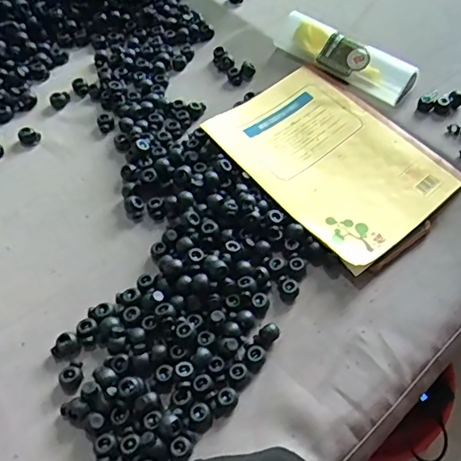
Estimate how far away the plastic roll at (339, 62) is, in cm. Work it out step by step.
Endpoints: (280, 25), (410, 90)
Actual span ≈ 14.9 cm
Span in the image = √((410 - 280)² + (90 - 25)²) = 145 px
Focal length ≈ 530 px
Distance = focal length × actual span / span in the image = 530 × 14.9 / 145 = 54.5 cm
